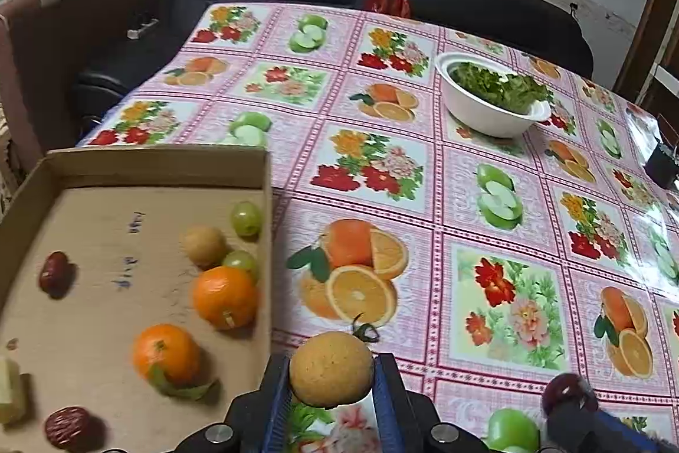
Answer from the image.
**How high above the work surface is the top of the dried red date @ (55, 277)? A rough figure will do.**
3 cm

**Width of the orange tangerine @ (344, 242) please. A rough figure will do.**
4 cm

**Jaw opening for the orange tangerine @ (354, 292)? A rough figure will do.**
5 cm

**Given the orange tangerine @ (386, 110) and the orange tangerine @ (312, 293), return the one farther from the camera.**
the orange tangerine @ (386, 110)

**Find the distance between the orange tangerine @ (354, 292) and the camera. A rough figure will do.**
24 cm

